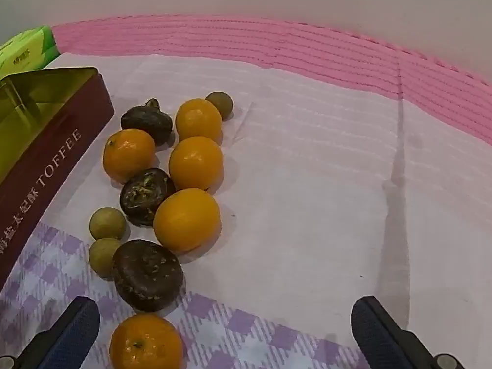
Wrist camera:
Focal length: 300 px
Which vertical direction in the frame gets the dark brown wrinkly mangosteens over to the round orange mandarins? up
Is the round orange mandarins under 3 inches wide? yes
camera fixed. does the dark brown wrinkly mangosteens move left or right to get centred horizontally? right
